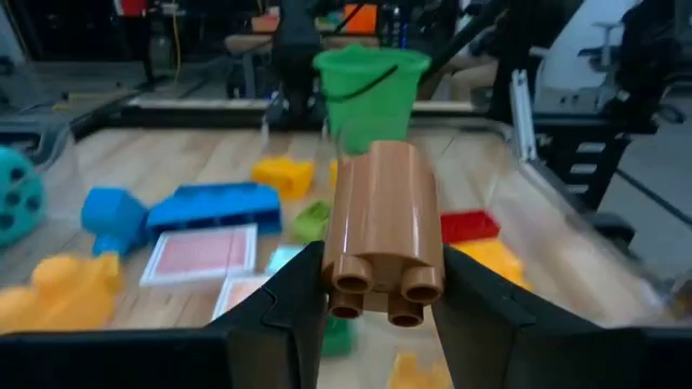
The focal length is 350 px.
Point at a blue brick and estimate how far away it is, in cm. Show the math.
Pixel: (217, 204)
Edge pixels: (151, 212), (279, 207)
Apparent size = sqrt((279 - 151)^2 + (212 - 207)^2) = 128 px
True size ≈ 12.7 cm
Depth = focal length * true size / apparent size = 350 * 12.7 / 128 = 34.7 cm
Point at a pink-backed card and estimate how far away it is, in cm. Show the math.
Pixel: (200, 254)
Edge pixels: (149, 260), (256, 249)
Apparent size = sqrt((256 - 149)^2 + (260 - 249)^2) = 108 px
True size ≈ 9.2 cm
Depth = focal length * true size / apparent size = 350 * 9.2 / 108 = 29.8 cm
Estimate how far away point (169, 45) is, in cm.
427.0
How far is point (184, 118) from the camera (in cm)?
64.5
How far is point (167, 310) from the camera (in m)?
0.279
